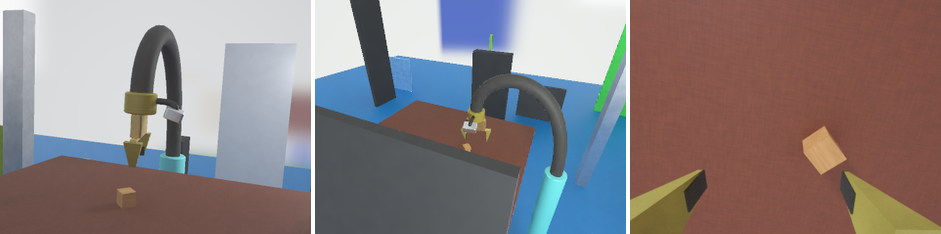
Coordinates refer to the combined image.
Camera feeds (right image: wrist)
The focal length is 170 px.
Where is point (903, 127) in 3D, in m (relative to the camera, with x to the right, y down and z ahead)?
(0.134, 0.012, 0.189)

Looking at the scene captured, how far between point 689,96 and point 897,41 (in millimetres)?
226

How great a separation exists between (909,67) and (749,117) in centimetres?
17.7

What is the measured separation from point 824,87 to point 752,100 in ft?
0.27

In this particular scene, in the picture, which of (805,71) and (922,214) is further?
(922,214)

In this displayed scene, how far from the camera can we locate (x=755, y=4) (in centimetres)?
16.3

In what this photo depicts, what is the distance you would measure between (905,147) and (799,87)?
0.473 ft

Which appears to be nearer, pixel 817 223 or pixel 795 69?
pixel 795 69

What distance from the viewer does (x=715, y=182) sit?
22.2 cm

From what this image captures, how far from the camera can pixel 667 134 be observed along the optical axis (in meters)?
0.21

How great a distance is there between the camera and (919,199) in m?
0.21

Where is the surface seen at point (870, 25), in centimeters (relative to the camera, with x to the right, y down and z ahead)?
(8.2, -8.8, 16.3)

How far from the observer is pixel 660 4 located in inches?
6.59

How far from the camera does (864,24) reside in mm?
163

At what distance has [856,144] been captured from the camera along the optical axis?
0.648 feet

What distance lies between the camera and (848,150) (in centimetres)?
20.0

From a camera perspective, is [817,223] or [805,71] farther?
[817,223]
